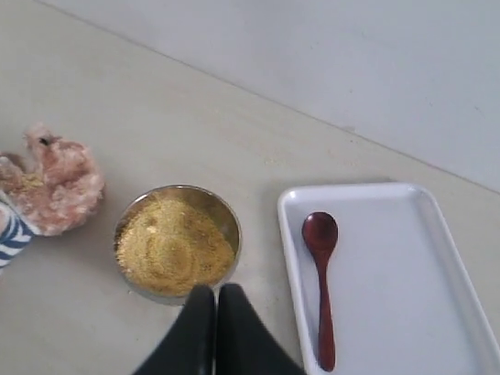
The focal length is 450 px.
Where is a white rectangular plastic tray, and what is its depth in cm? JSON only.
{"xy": [416, 343], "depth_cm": 46.8}
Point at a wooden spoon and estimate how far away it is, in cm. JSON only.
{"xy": [320, 227], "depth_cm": 53.7}
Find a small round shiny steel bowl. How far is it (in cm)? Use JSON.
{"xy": [198, 198], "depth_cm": 51.3}
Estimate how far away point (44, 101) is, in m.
0.704
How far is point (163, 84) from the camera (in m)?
0.721
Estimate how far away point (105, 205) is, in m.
0.581
